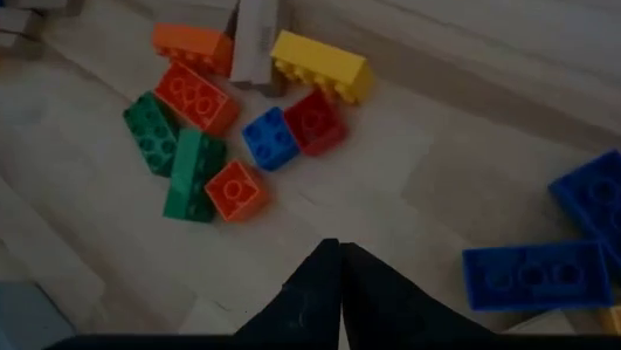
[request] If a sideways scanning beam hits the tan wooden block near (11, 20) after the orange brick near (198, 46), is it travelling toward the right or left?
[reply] left
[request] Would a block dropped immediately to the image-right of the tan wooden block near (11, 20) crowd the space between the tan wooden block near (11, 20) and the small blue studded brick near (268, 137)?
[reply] yes
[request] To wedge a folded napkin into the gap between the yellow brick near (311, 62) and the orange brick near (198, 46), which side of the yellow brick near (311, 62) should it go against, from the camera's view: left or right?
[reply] left
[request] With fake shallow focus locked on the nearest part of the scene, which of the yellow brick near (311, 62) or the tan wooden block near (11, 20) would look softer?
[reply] the tan wooden block
